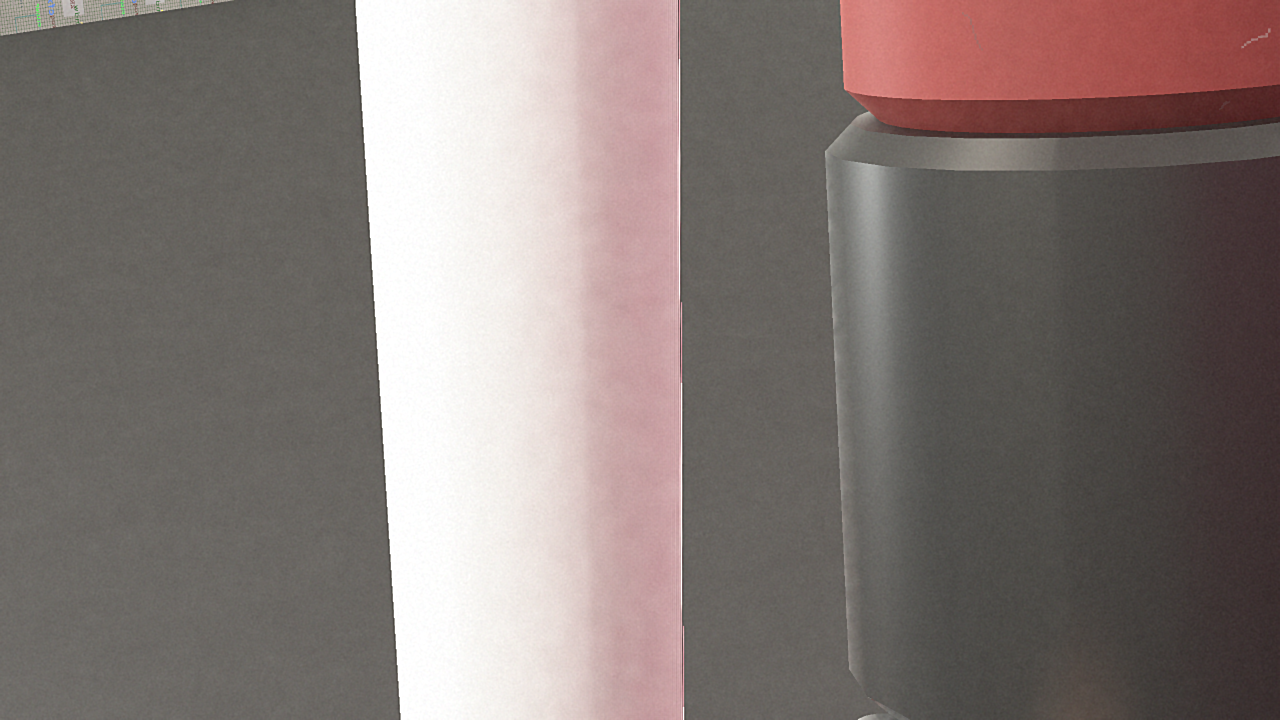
Query: Say whether point [1251, 439] sits closer to the lens than point [481, 551] does. Yes or no?
Result: Yes.
Query: Estimate the real-world distance between point [526, 298] and point [479, 336]. No need to be exact. Reply in plain English.
Result: Roughly 13mm in a straight line.
Query: Guess how far point [950, 694] is from the lens. No need to be exact. Reply in plain English.
Result: It's 196mm away.
Query: How far away from the viewer does point [488, 595] sit? No need to be exact. Reply in plain English.
Result: Approximately 472mm.
Query: How far into the scene is point [479, 336], counting from the camera? No need to be exact. Reply in plain English.
Result: Point [479, 336] sits about 449mm away.
Query: I want to know how far point [412, 625] is from the camera. No need to be exact. Reply in plain English.
Result: 488mm, roughly.
